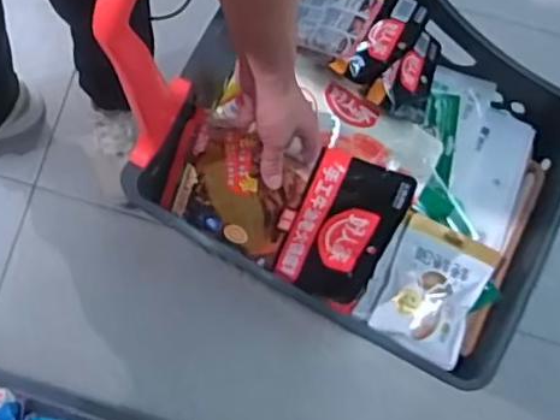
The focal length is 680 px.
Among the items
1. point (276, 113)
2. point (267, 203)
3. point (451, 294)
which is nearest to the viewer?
point (276, 113)

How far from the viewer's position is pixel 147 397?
122.1 cm

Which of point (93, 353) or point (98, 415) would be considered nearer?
point (98, 415)

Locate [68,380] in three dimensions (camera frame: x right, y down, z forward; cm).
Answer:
(-37.5, 30.0, 119.0)

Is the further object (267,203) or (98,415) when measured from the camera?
(98,415)

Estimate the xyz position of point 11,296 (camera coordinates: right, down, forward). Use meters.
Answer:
(-0.497, 0.162, 1.219)

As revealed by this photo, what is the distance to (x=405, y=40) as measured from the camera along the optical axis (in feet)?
2.571

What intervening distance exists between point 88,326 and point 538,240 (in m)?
0.761

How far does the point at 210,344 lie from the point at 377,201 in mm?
668

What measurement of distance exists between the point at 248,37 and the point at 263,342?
824 millimetres

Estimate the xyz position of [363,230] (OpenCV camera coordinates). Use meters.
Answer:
(0.083, 0.019, 0.733)

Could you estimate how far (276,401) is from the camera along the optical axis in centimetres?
126.5

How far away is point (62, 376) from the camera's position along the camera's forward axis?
3.912 ft

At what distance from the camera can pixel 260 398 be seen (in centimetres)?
126.5

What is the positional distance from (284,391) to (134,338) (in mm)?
286

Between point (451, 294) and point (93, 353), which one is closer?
point (451, 294)

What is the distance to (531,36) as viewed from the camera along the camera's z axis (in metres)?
1.494

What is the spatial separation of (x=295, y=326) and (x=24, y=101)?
0.654 m

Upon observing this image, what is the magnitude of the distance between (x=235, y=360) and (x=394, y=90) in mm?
664

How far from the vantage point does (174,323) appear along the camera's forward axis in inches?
50.62

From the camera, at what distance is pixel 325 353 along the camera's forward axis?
1287 mm

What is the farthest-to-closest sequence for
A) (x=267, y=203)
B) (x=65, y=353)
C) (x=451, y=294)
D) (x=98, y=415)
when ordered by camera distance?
(x=65, y=353) → (x=98, y=415) → (x=451, y=294) → (x=267, y=203)

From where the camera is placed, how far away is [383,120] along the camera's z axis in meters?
0.822
